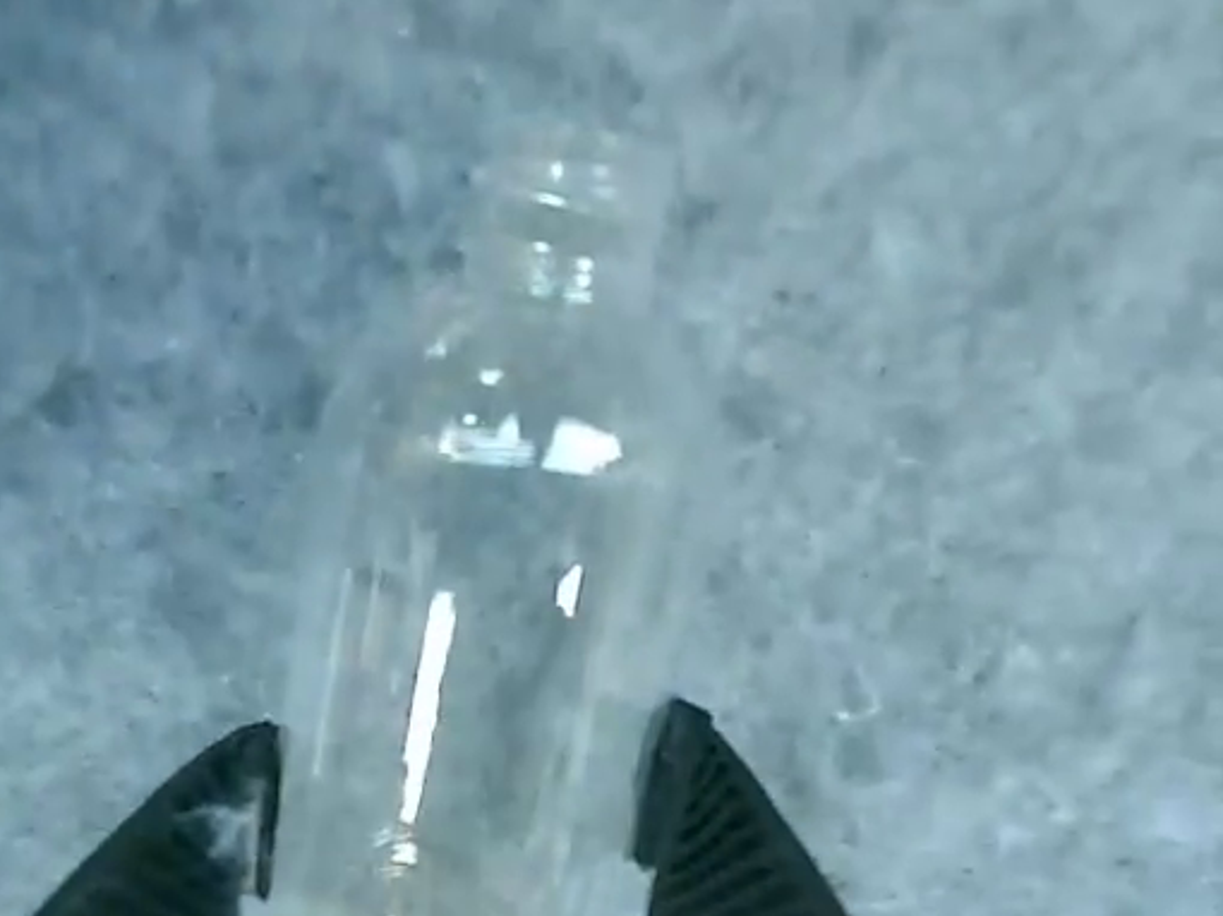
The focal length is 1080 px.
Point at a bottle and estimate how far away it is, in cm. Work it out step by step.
Location: (478, 643)
Edges: (303, 607), (657, 657)
Size in pixels = sqrt((657 - 303)**2 + (657 - 607)**2) = 358 px
Real size ~ 4.3 cm
Depth = focal length * real size / size in pixels = 1080 * 4.3 / 358 = 13.0 cm
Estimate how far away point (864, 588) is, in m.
0.13
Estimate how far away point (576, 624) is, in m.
0.13
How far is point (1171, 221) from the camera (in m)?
0.12
